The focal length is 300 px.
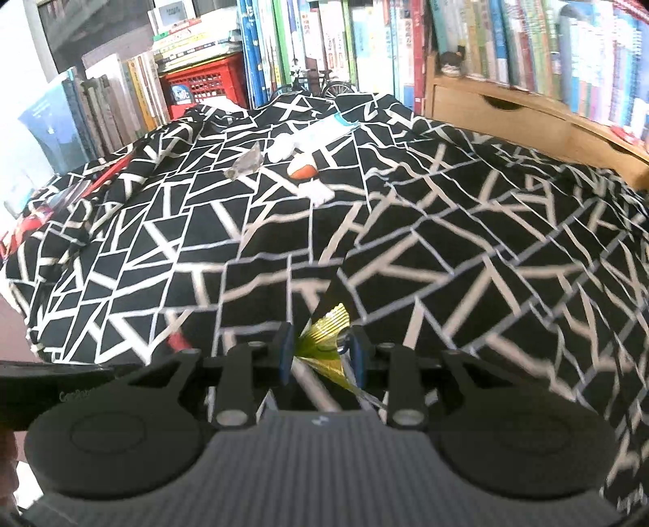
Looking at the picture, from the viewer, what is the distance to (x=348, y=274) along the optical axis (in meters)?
0.287

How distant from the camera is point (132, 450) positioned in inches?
1.58

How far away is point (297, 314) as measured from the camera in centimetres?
26.6

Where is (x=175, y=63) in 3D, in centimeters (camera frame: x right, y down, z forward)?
(-33.9, -45.3, 53.1)

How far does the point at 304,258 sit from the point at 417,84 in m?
0.378

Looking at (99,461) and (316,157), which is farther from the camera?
(316,157)

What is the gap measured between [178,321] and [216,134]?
1.342 ft

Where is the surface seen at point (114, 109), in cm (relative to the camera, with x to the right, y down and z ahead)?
(-44.5, -32.2, 47.5)

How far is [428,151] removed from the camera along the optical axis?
41.9cm

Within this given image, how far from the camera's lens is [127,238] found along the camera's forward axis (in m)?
0.371

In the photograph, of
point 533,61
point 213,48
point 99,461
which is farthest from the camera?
point 213,48

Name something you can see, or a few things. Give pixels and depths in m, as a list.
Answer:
- orange peel (304,169): 0.382 m
- small white packet (319,193): 0.358 m
- grey wrapper (246,164): 0.415 m
- white tissue (282,148): 0.427 m
- red crate (203,83): 0.559 m
- blue-white packet (329,132): 0.480 m

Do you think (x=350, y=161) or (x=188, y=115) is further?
(x=188, y=115)

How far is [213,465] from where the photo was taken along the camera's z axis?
0.137 ft

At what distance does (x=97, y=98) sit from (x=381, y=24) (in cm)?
56.2

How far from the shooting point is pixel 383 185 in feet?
1.217

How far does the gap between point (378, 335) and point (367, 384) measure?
16.4 cm

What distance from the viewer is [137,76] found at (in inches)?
19.48
